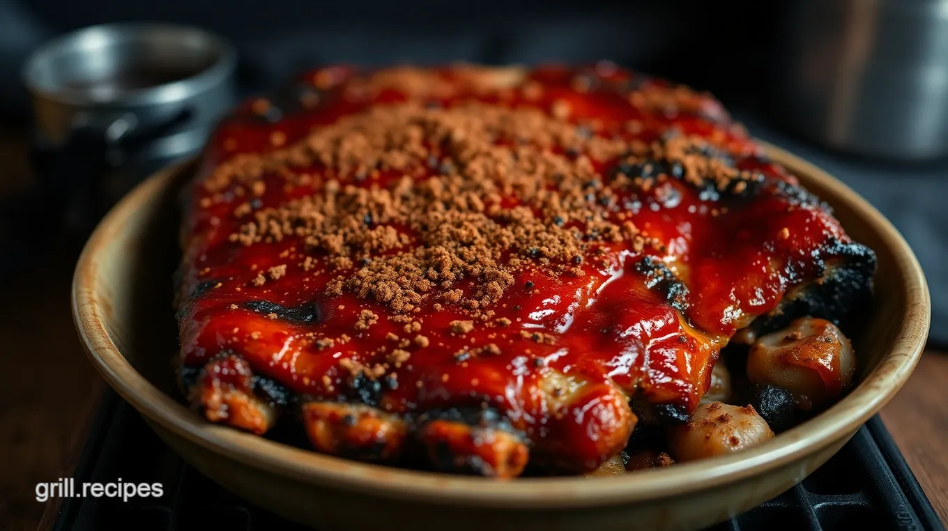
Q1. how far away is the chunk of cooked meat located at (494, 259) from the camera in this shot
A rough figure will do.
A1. 17 inches

